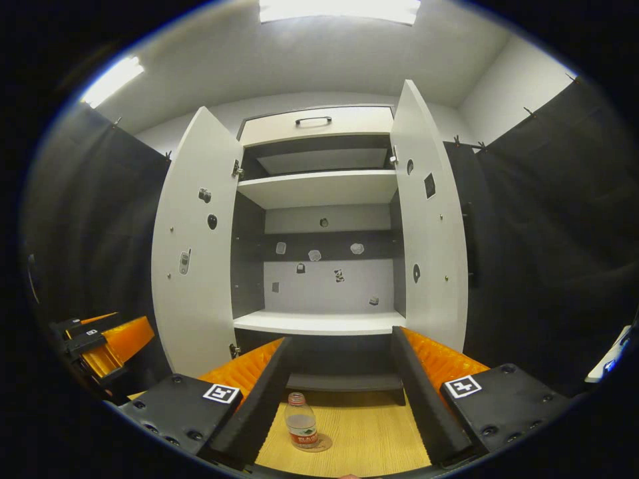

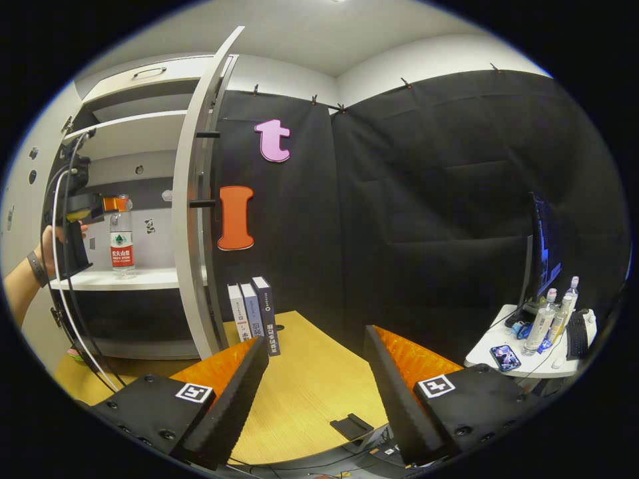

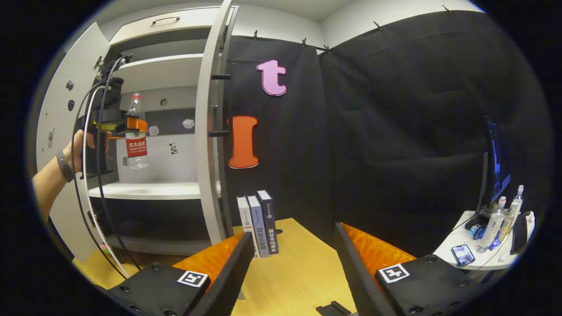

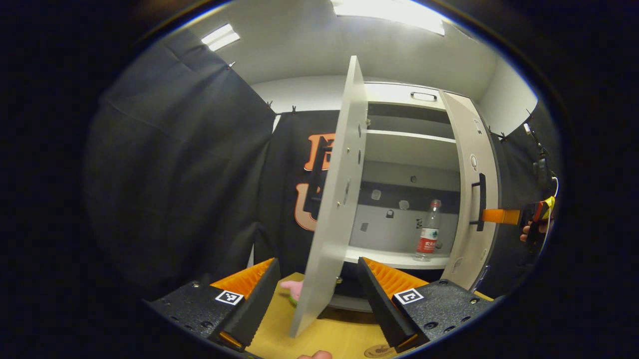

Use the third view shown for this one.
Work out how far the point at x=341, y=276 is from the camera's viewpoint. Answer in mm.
454

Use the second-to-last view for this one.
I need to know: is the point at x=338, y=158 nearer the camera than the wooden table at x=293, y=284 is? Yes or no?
no

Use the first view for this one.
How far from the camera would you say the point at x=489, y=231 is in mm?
871

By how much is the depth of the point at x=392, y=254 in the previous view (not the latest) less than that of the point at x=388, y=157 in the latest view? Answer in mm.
575

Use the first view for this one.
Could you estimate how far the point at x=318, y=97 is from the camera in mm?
1757

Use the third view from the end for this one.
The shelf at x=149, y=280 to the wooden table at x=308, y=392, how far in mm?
535

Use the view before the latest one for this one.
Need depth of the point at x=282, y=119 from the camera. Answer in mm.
996

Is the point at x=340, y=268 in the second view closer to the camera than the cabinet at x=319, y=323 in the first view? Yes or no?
no

